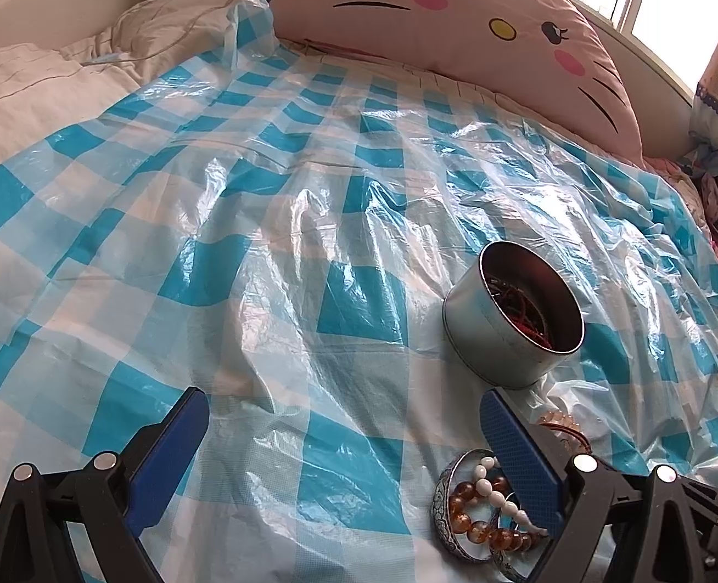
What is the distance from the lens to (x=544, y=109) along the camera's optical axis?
2.205 feet

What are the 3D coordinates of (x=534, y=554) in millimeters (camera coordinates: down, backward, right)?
(138, -120, 96)

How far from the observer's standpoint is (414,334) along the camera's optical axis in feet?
0.69

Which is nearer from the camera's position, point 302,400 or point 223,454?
point 223,454

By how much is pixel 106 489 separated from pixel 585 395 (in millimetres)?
288

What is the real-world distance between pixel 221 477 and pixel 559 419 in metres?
0.21

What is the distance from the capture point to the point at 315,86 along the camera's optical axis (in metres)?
0.53

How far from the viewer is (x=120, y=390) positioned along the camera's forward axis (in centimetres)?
13.1

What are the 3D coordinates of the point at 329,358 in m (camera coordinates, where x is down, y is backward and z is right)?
(0.037, -0.184, -0.016)

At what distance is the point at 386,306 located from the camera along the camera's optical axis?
21.3cm

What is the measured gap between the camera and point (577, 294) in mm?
267

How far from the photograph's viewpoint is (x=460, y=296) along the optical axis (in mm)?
218

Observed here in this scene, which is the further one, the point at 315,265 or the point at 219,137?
the point at 219,137

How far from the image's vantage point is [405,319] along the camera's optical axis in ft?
0.70

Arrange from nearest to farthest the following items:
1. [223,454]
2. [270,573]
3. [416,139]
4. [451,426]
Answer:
[270,573] → [223,454] → [451,426] → [416,139]

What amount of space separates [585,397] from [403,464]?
0.536 feet

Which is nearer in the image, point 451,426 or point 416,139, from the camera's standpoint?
point 451,426

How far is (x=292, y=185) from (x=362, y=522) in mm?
249

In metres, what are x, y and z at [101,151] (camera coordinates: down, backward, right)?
(-0.131, -0.222, -0.233)

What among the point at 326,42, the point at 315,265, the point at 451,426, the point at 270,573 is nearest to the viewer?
the point at 270,573

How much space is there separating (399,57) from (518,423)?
2.821 feet

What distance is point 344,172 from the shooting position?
0.30m

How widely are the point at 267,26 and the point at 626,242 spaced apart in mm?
737
